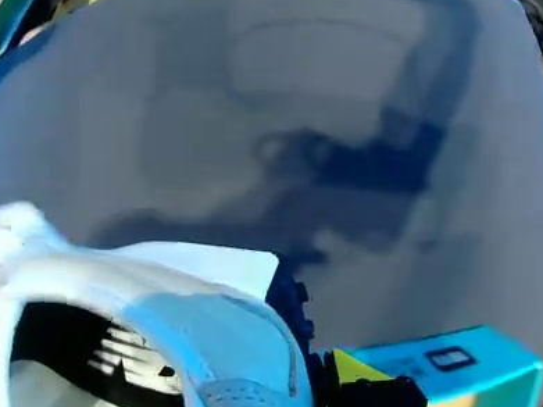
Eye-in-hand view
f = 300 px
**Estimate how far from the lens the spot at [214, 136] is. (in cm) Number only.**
37.2

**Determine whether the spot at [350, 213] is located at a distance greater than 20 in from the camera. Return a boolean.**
False

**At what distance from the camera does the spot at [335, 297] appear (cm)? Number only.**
35.1

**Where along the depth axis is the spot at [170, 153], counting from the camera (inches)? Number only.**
14.8

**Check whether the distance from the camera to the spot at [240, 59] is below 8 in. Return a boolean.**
False

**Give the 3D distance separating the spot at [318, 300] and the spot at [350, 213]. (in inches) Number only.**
4.6

